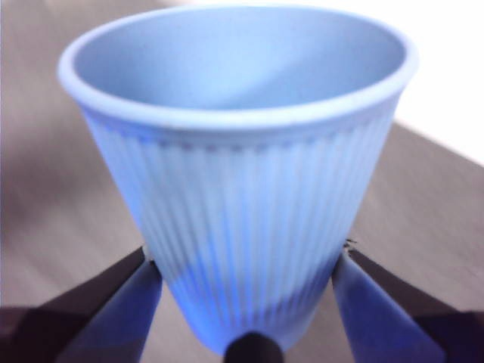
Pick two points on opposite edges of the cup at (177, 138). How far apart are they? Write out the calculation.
Real size ≈ 6.6 cm
Edges: (68, 93), (356, 211)
Size in pixels = √((356 - 68)² + (211 - 93)²) = 311 px
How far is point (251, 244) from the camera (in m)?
0.07
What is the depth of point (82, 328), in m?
0.07
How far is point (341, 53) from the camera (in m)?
0.10
